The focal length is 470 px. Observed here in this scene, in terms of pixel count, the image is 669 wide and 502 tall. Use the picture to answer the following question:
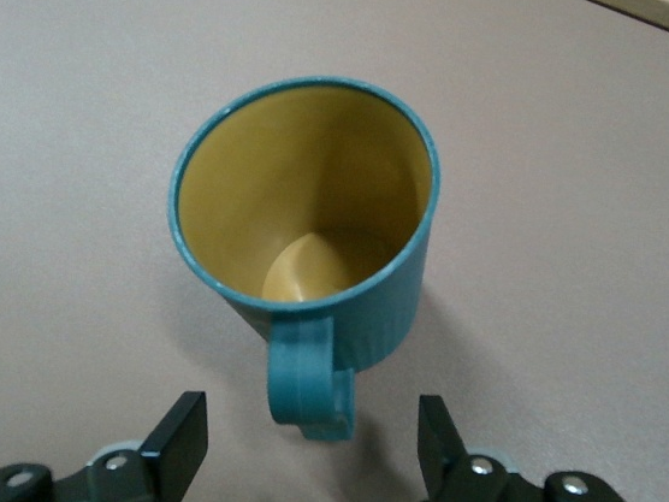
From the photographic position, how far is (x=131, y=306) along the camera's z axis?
0.233 meters

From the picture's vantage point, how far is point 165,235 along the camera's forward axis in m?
0.250

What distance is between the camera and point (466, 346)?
205 millimetres

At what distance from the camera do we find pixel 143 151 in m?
0.280

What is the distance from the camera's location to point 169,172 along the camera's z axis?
10.61 inches

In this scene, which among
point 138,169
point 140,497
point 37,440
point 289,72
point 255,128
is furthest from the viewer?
point 289,72

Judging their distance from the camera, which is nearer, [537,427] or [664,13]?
[537,427]

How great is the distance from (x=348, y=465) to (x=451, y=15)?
0.278 m

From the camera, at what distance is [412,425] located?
19.3cm

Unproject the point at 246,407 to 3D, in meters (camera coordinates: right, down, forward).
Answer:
(-0.039, 0.068, 0.204)

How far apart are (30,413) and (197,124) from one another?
17.6 centimetres

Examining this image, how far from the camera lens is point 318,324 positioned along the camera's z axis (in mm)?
126

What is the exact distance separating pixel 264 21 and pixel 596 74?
216 millimetres

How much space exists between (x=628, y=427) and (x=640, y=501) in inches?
1.02

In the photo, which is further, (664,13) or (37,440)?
(664,13)

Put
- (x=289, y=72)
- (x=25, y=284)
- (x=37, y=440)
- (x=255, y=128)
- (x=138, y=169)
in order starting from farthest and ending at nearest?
(x=289, y=72), (x=138, y=169), (x=25, y=284), (x=37, y=440), (x=255, y=128)

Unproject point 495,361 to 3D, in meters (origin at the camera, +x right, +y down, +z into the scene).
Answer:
(0.070, 0.048, 0.201)

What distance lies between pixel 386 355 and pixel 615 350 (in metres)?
0.098

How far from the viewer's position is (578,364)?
0.196m

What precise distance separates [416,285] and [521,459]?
0.269 ft

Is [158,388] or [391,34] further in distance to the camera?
[391,34]

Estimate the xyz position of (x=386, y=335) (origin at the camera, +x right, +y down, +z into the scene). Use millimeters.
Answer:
(20, 32, 174)

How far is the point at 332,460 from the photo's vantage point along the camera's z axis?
19.0cm
